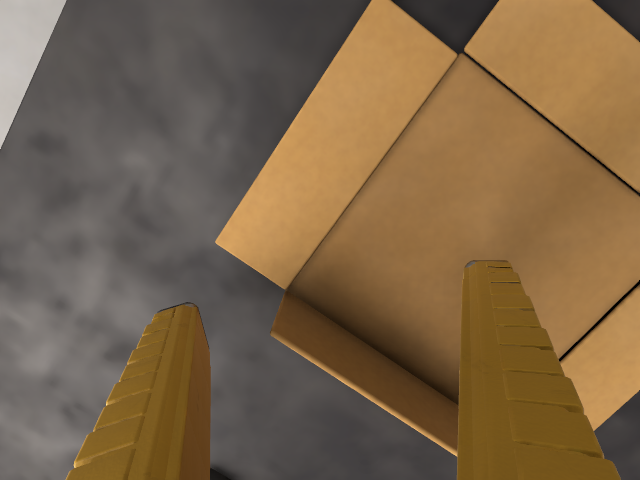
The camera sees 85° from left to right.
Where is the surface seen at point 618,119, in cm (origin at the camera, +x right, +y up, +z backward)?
(15.0, 6.1, -17.5)

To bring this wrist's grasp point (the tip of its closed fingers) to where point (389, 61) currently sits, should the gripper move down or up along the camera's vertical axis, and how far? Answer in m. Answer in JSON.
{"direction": "up", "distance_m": 0.121}

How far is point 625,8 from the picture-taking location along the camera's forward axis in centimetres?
16.9

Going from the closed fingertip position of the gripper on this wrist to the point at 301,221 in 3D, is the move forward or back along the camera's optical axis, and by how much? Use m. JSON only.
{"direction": "forward", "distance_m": 0.029}

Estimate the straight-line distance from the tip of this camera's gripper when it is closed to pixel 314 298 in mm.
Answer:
44

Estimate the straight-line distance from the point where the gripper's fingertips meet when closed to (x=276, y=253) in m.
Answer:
0.052

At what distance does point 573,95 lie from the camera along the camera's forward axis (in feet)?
0.569

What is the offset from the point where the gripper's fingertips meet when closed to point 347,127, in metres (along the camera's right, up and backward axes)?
(0.009, 0.091, -0.016)

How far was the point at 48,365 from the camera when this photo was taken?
0.758ft

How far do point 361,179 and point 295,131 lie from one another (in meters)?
0.043

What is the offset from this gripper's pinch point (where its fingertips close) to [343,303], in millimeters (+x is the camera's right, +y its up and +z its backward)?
(9, -5, -43)

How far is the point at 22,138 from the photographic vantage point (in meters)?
0.196

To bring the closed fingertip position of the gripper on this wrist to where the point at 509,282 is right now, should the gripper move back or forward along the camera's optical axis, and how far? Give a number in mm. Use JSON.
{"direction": "back", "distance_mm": 40}

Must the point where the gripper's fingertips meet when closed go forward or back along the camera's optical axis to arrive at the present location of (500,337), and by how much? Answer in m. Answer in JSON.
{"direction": "back", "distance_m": 0.072}

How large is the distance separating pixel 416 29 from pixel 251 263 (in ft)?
0.486

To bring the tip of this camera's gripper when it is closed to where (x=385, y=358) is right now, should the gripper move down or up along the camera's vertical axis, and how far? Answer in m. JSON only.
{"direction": "down", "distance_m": 0.039}

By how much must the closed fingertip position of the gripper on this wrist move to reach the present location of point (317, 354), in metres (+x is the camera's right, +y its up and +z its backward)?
(-0.006, -0.022, -0.001)

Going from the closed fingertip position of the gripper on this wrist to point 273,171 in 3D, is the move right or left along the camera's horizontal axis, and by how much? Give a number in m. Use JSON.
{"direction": "left", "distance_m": 0.030}

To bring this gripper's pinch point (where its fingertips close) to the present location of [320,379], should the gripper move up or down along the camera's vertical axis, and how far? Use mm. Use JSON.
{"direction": "down", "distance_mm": 57}

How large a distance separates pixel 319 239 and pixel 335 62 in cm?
9.2
